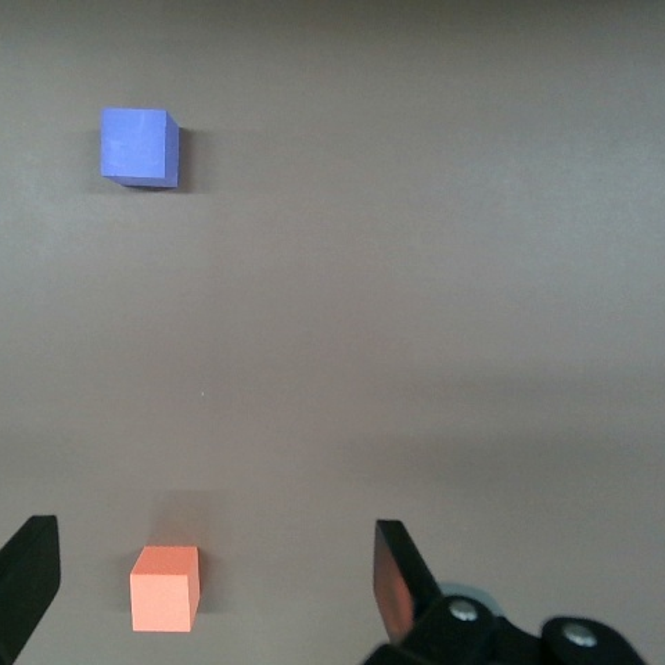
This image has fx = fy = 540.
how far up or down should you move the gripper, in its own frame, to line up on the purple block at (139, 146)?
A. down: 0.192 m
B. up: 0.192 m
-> B
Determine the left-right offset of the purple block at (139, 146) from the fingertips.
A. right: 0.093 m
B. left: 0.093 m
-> B
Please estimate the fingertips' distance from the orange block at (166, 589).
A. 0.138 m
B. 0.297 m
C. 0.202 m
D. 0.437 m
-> D
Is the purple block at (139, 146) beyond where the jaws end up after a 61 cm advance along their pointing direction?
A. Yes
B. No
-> B
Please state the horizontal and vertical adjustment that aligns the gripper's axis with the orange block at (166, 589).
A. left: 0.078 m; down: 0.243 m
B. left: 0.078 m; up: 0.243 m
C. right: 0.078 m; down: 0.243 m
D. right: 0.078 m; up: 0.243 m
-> A
